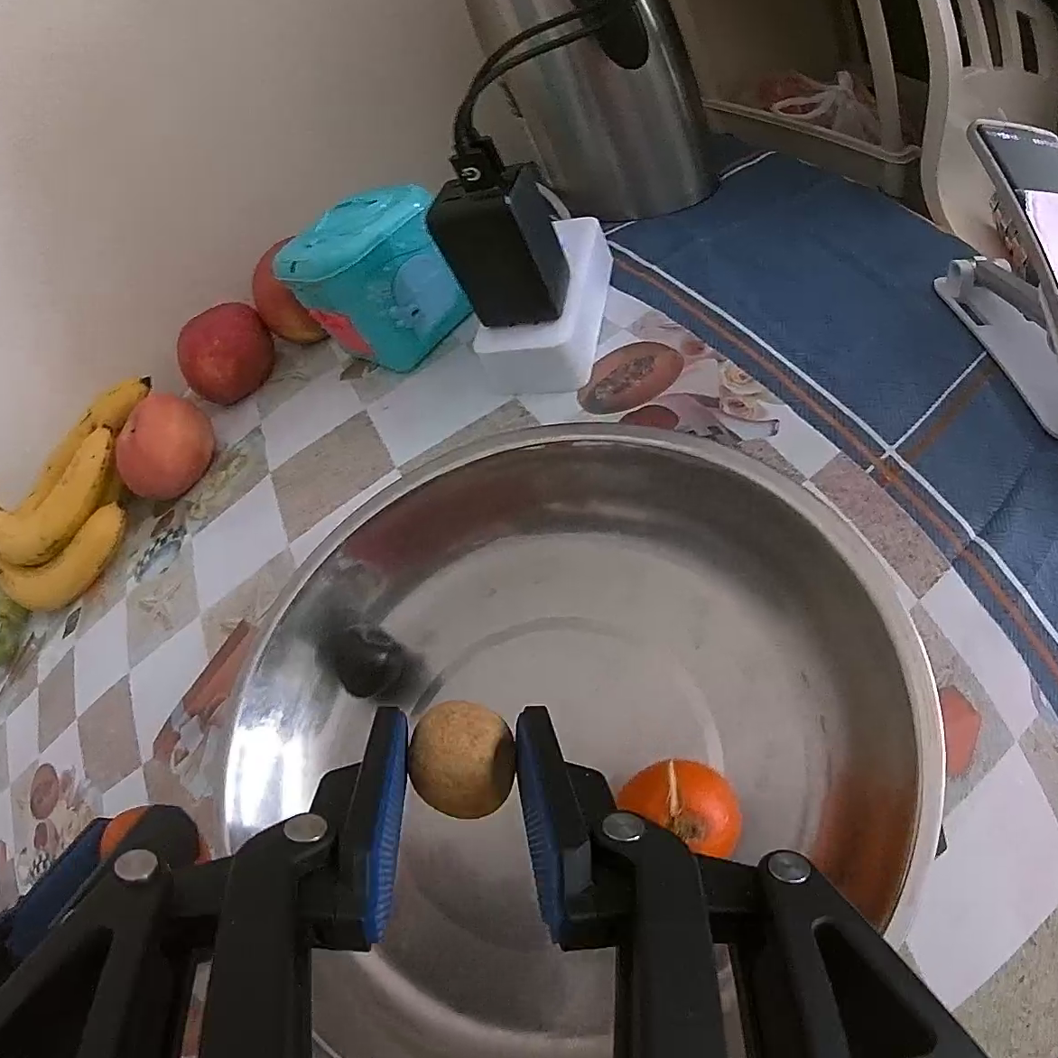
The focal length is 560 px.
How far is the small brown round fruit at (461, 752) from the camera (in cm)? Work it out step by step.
Physical size ≈ 2.6 cm
Endpoints: (461, 700), (461, 818)
Apparent size = 818 − 700 = 118 px
Depth = focal length × physical size ÷ apparent size = 560 × 2.6 ÷ 118 = 12.3 cm
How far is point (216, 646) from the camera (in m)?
0.27
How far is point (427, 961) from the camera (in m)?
0.16
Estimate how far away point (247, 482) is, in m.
0.32
